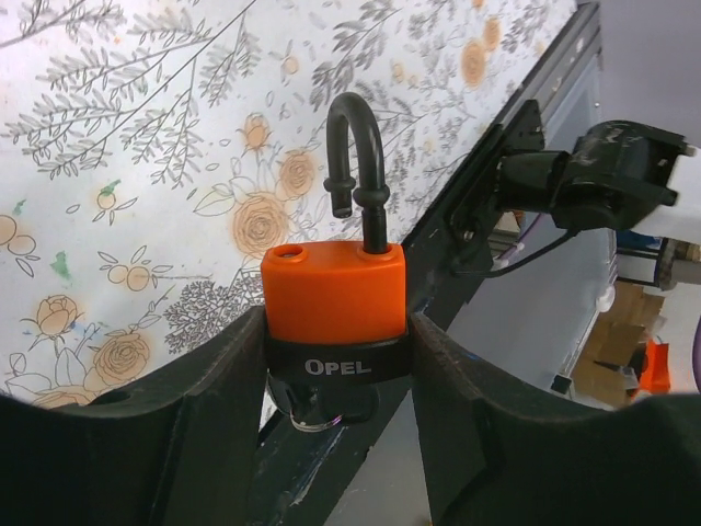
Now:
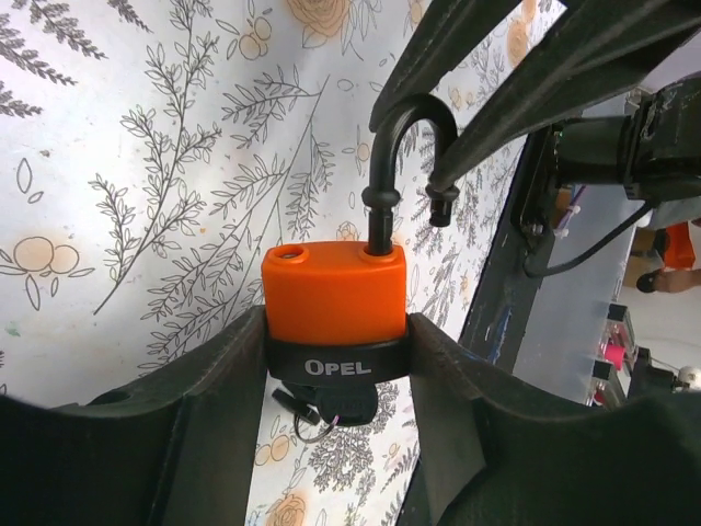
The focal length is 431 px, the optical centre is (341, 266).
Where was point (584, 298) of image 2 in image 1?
[523, 349]
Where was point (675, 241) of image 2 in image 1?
[652, 365]
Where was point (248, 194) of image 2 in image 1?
[168, 36]
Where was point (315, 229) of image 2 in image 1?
[226, 102]
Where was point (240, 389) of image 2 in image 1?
on the gripper
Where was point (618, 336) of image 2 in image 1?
hidden
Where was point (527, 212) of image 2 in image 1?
[461, 215]
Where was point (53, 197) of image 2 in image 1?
out of view
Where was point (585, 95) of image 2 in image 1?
moved
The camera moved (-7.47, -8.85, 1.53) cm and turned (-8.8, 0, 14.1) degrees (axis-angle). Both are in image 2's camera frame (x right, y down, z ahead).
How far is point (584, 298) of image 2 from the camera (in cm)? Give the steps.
Same point in image 1: (523, 349)
Lens distortion: small
Without the rotation = (523, 349) rotated by (8.8, 0, -14.1) degrees = (528, 236)
Disparity in y = 236 - 298 = -62 px
Pixels from centre = 236 - 266 = -30 px
Depth = (focal length * move down - pixels from centre * move ahead) / disparity = (431 * (-8.85) - (-30) * 1.53) / (-62) = (-3814.35 - (-45.9)) / (-62) = -3768.45 / (-62) = 60.8 cm
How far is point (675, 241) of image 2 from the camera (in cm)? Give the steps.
Same point in image 1: (652, 365)
Lens distortion: small
Without the rotation = (652, 365) rotated by (8.8, 0, -14.1) degrees = (656, 221)
Disparity in y = 221 - 241 = -20 px
Pixels from centre = 221 - 266 = -45 px
Depth = (focal length * move down - pixels from centre * move ahead) / disparity = (431 * (-8.85) - (-45) * 1.53) / (-20) = (-3814.35 - (-68.85)) / (-20) = -3745.5 / (-20) = 187.3 cm
